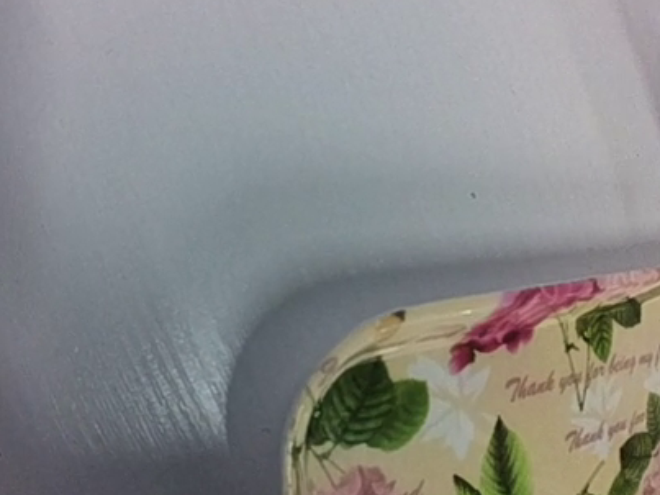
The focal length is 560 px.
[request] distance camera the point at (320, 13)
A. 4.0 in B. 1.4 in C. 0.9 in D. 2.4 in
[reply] A.
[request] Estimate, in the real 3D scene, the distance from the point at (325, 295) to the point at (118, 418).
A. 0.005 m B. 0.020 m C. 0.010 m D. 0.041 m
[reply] D.
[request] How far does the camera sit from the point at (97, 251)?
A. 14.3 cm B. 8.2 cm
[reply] B.
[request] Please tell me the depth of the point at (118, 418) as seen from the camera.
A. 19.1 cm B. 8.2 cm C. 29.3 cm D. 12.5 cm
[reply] B.
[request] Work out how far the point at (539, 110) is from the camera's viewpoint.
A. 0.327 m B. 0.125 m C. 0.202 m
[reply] B.
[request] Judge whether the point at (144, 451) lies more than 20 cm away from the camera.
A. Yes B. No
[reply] B.
